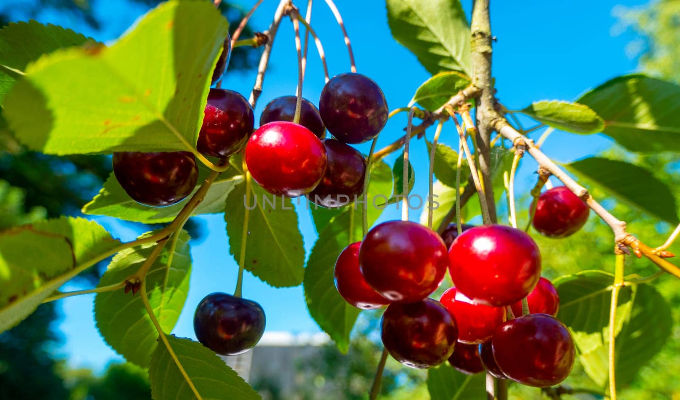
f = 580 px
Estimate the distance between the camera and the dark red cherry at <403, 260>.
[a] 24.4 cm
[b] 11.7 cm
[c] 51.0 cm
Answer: b
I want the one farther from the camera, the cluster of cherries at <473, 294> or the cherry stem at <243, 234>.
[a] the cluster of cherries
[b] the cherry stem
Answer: b
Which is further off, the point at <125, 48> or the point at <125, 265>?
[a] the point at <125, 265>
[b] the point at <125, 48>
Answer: a
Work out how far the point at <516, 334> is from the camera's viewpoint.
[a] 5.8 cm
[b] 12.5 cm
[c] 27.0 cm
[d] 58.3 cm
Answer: b
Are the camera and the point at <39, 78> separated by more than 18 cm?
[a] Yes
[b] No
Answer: b
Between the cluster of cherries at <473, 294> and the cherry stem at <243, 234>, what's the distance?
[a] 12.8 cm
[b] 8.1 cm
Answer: b
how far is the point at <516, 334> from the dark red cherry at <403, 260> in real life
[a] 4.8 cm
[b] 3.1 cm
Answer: b
